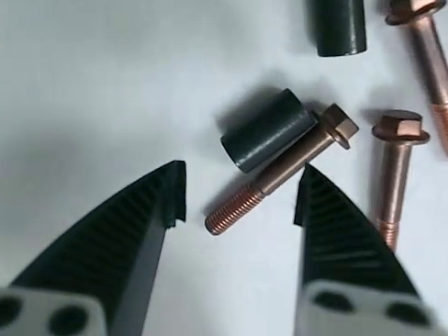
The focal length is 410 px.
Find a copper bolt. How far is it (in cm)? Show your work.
Location: (335, 126)
Edge pixels: (221, 233), (349, 118)
Size in the image = sqrt((349 - 221)**2 + (233 - 118)**2) = 172 px
Actual size ~ 7.1 cm
Distance from the camera = focal length * actual size / size in the image = 410 * 7.1 / 172 = 16.9 cm
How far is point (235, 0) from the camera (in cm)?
15.9
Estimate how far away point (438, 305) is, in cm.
18.5
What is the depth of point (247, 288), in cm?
18.6
